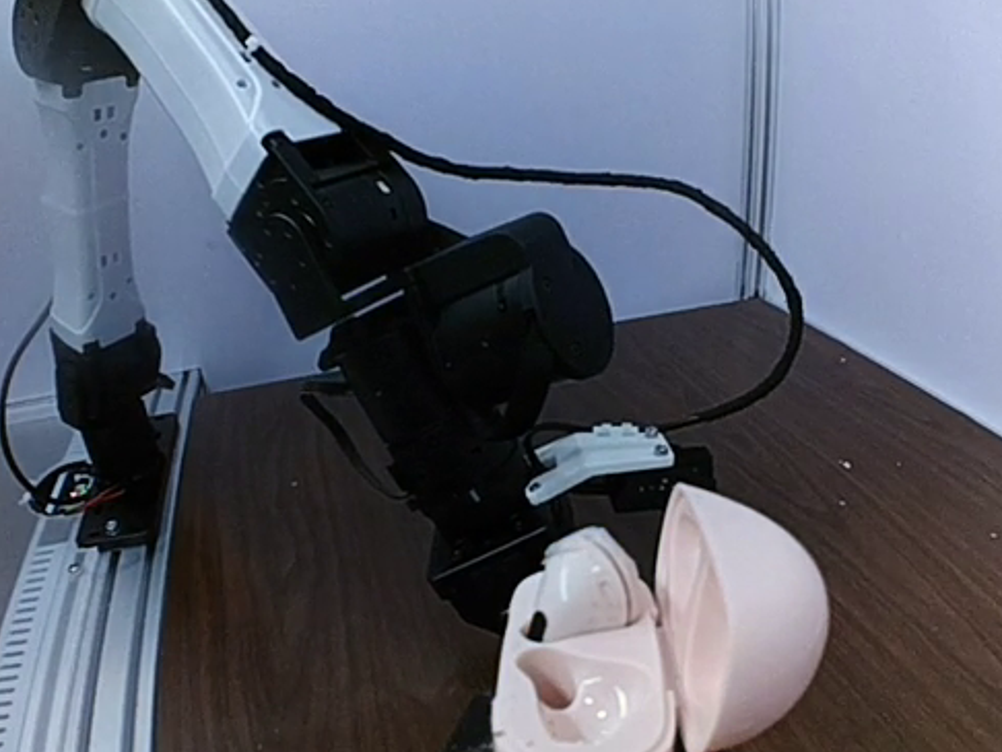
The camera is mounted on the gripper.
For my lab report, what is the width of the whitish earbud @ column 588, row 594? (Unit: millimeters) Somewhere near 13mm.
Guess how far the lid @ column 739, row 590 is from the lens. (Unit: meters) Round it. Roughly 0.07m.
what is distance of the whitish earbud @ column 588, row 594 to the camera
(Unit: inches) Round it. I'd estimate 3in.
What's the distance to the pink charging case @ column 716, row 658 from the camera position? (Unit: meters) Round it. Estimated at 0.07m.
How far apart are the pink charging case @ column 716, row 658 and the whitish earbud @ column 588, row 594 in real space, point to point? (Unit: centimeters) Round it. My estimate is 2cm.
